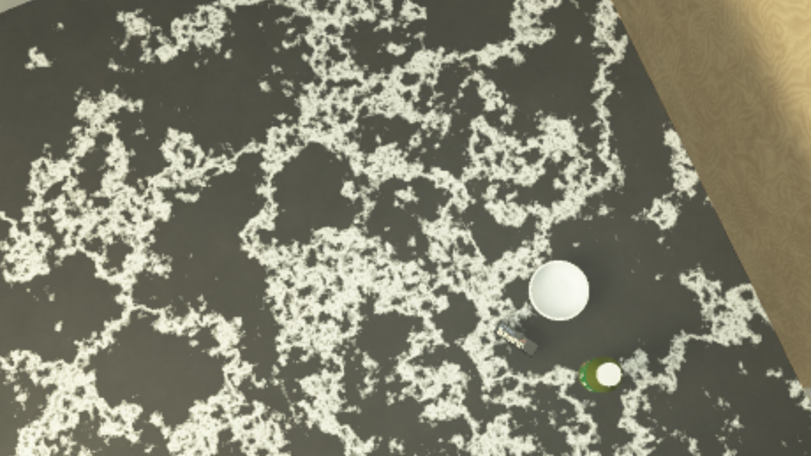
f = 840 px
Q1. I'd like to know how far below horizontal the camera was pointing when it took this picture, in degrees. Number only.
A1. 79

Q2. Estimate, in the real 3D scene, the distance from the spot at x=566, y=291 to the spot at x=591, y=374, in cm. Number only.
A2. 14

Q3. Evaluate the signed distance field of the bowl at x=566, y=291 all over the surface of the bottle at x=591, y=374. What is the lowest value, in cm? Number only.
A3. 6

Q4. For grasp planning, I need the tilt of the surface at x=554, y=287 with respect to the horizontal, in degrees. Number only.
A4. 1

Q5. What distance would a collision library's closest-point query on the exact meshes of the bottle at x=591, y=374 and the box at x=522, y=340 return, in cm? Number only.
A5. 7

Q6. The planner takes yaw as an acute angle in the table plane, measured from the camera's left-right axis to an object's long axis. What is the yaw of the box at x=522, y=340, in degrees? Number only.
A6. 34

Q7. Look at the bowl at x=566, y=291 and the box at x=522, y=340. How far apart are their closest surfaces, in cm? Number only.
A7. 4

